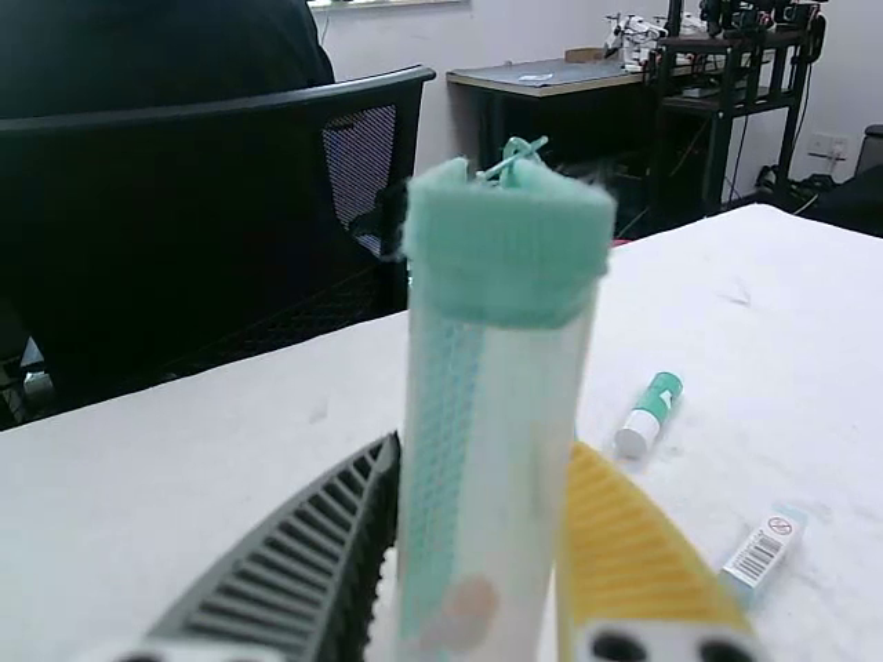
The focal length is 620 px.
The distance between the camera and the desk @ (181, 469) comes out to 16 inches.
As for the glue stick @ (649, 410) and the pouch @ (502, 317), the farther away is the glue stick.
